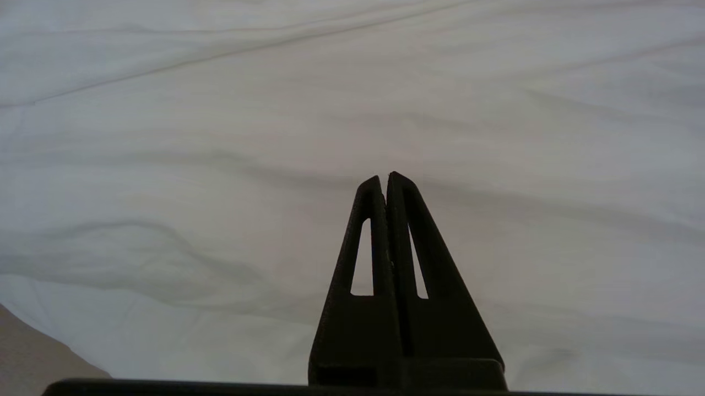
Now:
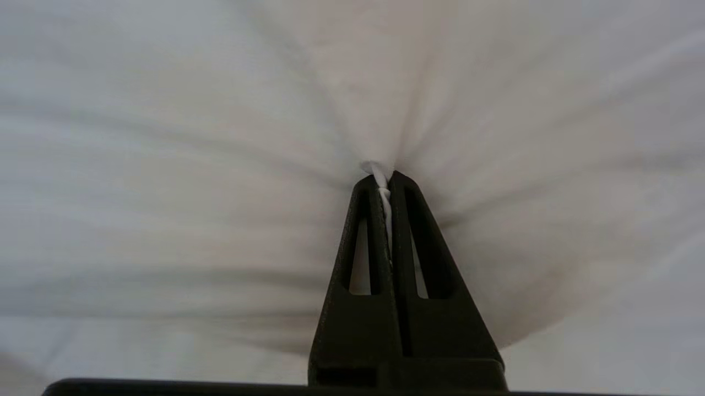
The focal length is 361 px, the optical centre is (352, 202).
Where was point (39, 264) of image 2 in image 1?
[231, 329]
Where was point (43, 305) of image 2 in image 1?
[227, 357]
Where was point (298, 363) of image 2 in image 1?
out of view
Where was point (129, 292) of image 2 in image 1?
[285, 352]
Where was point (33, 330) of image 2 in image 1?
[215, 375]
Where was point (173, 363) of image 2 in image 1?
out of view
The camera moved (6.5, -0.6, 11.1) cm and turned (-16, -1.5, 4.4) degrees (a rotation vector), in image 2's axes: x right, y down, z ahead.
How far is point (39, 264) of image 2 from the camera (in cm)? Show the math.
In image 1: (231, 329)
Lens distortion: small
Corrected for the turn = (231, 329) rotated by (16, 1.5, -4.4) degrees = (254, 231)
Disparity in x = 254 - 39 = 215 px
Pixels from centre = 254 - 352 = -98 px
Depth = (focal length * move right - pixels from centre * move ahead) / disparity = (361 * 6.5 - (-98) * 11.1) / 215 = (2346.5 - (-1087.8)) / 215 = 3434.3 / 215 = 16.0 cm
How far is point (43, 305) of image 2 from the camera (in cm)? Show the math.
In image 1: (227, 357)
Lens distortion: small
Corrected for the turn = (227, 357) rotated by (16, 1.5, -4.4) degrees = (254, 255)
Disparity in x = 254 - 43 = 211 px
Pixels from centre = 254 - 352 = -98 px
Depth = (focal length * move right - pixels from centre * move ahead) / disparity = (361 * 6.5 - (-98) * 11.1) / 211 = (2346.5 - (-1087.8)) / 211 = 3434.3 / 211 = 16.3 cm
